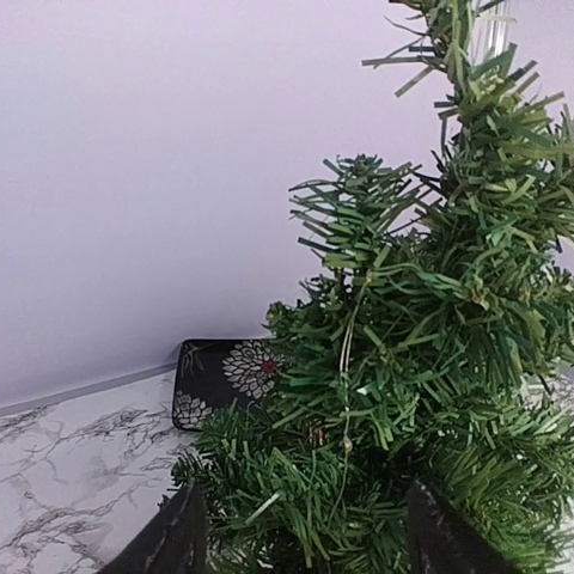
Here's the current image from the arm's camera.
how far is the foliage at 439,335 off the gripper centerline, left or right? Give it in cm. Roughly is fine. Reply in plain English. I'd say 3 centimetres right.
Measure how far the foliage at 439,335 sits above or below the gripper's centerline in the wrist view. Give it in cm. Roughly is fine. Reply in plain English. Approximately 3 centimetres up.
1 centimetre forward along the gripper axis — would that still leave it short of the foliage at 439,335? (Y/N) Y
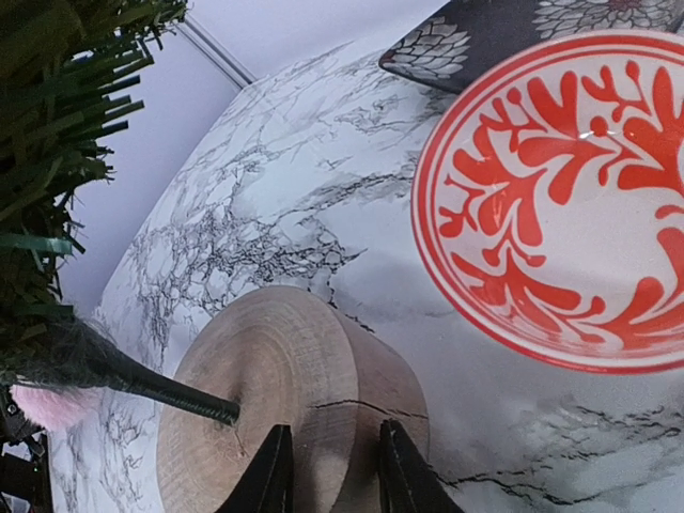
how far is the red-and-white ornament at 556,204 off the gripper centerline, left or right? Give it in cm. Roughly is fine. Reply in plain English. I'd say 8 centimetres right.
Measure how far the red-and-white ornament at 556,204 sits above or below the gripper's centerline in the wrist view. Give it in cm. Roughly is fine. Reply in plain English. Approximately 5 centimetres up.
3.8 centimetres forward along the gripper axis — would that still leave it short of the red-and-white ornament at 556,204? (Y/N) Y
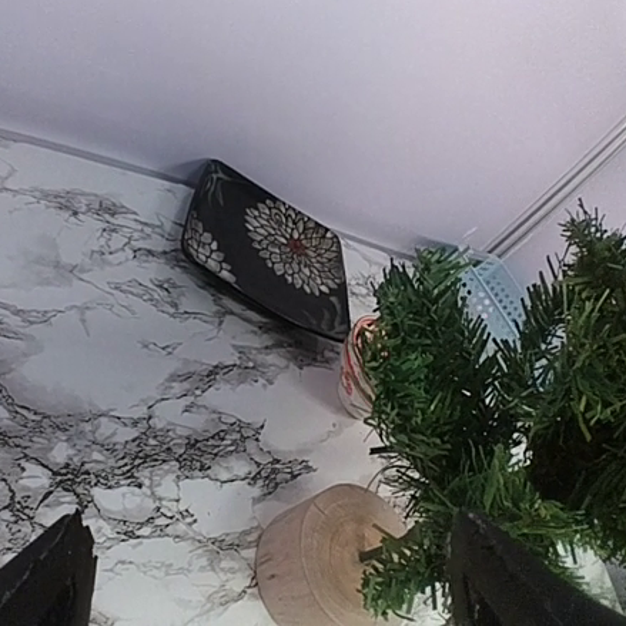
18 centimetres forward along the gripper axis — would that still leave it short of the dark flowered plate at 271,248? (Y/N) Y
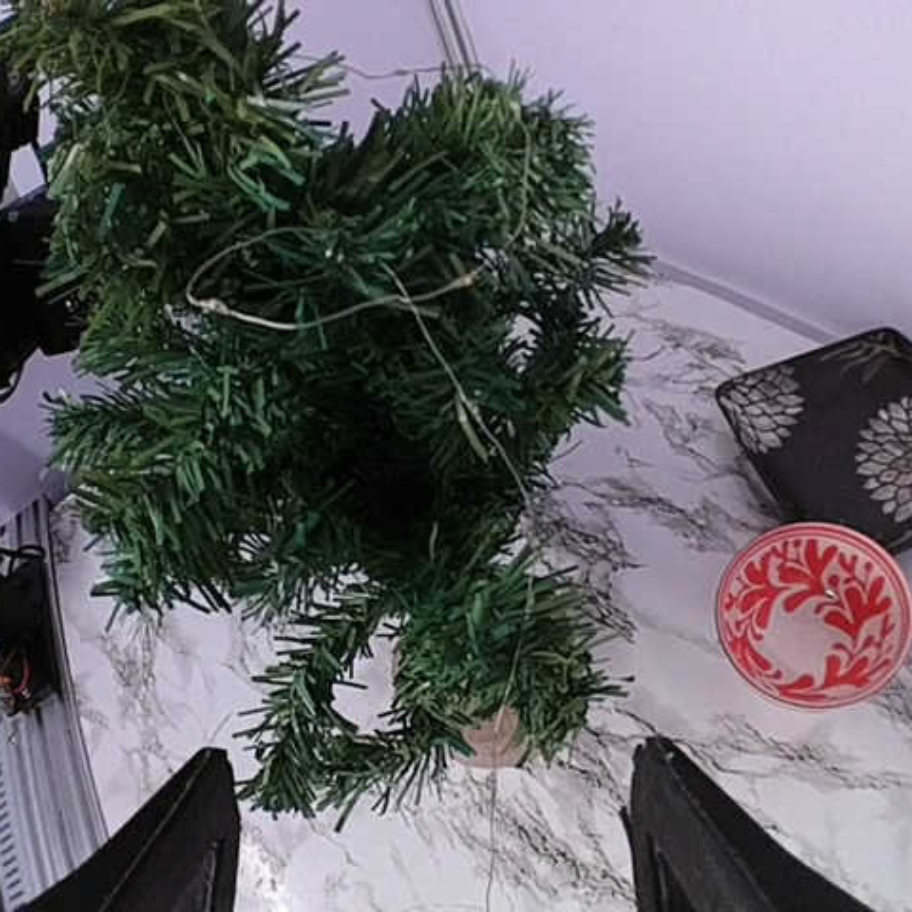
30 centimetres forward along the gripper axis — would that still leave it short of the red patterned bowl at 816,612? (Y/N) N
